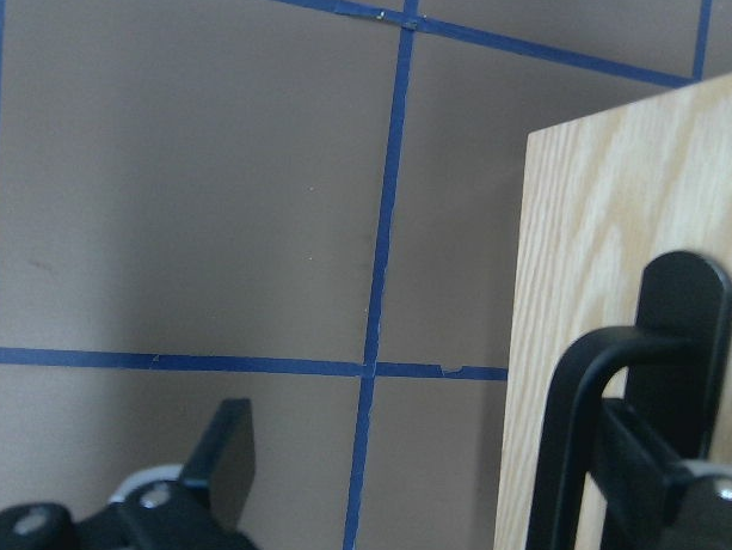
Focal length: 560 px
What's nearer the camera in this picture, point (516, 196) or point (153, 526)? Answer in JSON.
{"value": "point (153, 526)"}
Distance from point (201, 130) to point (516, 196)? Report lengths in inches. Answer in JSON.
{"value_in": 8.6}
Checking: how far is point (161, 102) from my camera right now? Report lengths in inches. Answer in JSON.
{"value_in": 13.4}
30 inches: is point (436, 50) farther than that from the camera? Answer in JSON.
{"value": false}
Estimate how far from the lens point (201, 130) is. Report lengths in inches. Answer in JSON.
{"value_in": 13.6}
distance camera point (339, 496)
Report lengths in inches. Answer in JSON.
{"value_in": 15.3}
Give me the direct distance from point (436, 50) to point (177, 61). Report lengths in inches. Answer in JSON.
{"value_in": 6.5}
